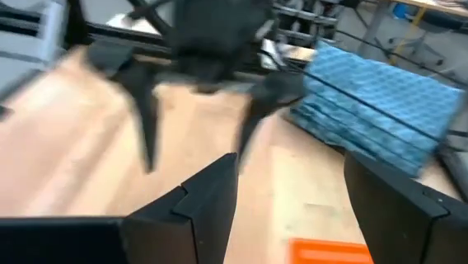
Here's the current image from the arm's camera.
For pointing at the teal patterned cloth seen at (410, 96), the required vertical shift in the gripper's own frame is down.
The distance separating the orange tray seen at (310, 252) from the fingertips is 192 millimetres.
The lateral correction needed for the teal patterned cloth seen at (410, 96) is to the right.
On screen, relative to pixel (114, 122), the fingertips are lower.
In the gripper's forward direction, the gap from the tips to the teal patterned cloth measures 349 millimetres.
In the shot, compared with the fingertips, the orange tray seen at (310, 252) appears lower.
